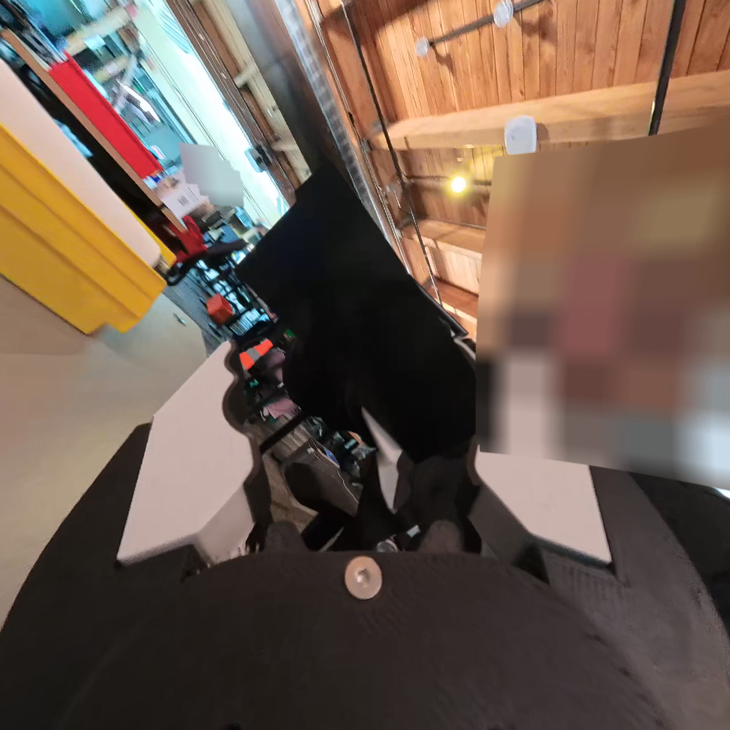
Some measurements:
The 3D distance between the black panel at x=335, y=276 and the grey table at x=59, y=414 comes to 0.24 metres.
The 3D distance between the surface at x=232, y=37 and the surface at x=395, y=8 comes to 3.76 metres.
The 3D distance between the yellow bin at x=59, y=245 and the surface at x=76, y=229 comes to 0.02 metres.
